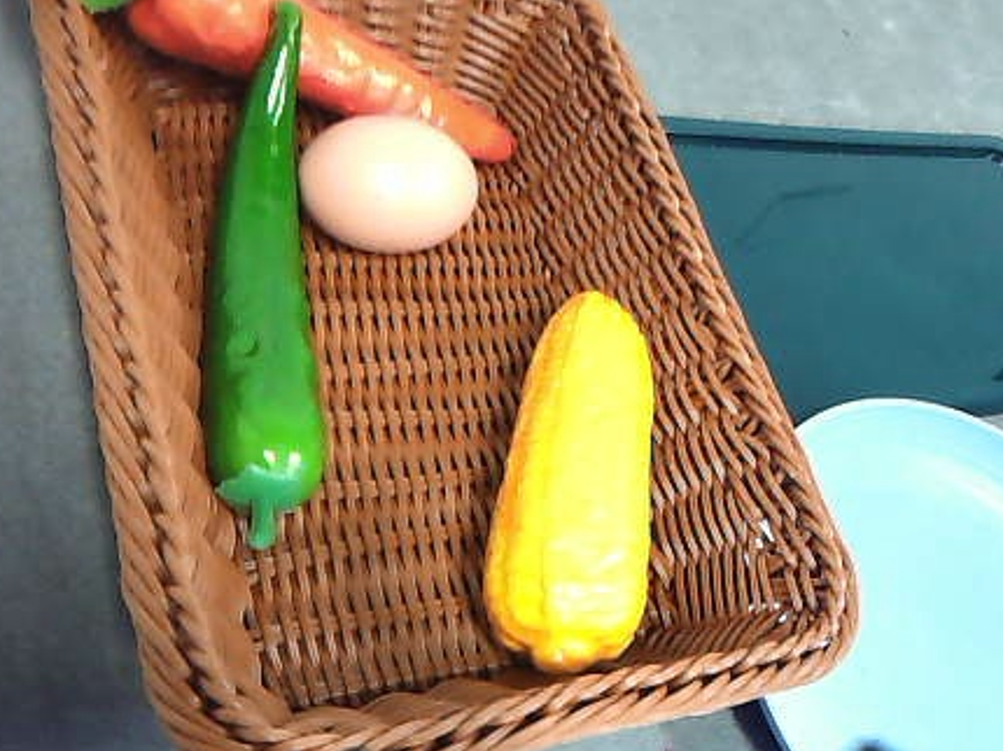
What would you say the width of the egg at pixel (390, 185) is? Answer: 2.3 inches
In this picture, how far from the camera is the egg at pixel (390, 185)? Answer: 13.7 inches
